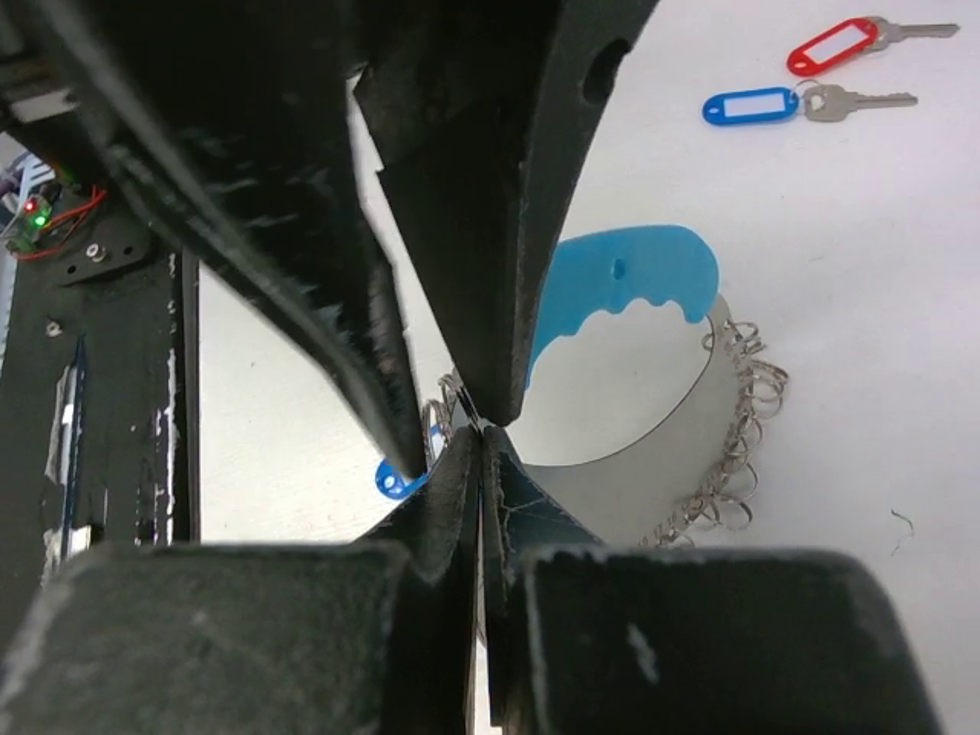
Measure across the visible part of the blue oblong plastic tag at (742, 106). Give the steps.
Actual size ≈ 4.9 cm
Opposite edges: (702, 111), (798, 101)
Apparent size = √((798 − 702)² + (111 − 101)²) = 97 px
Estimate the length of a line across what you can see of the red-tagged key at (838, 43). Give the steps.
Actual size ≈ 5.0 cm
Opposite edges: (789, 69), (875, 25)
Apparent size = √((875 − 789)² + (69 − 25)²) = 97 px
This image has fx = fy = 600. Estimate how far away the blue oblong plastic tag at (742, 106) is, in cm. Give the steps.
Depth = focal length × actual size ÷ apparent size = 600 × 4.9 ÷ 97 = 30.3 cm
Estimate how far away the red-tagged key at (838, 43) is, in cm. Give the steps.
Depth = focal length × actual size ÷ apparent size = 600 × 5.0 ÷ 97 = 30.9 cm
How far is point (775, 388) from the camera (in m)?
0.26
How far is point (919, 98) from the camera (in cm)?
30.3
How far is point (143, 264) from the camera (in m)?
0.36
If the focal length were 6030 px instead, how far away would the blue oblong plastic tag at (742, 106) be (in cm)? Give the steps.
Depth = focal length × actual size ÷ apparent size = 6030 × 4.9 ÷ 97 = 304.6 cm
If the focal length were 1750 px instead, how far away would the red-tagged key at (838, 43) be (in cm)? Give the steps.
Depth = focal length × actual size ÷ apparent size = 1750 × 5.0 ÷ 97 = 90.2 cm
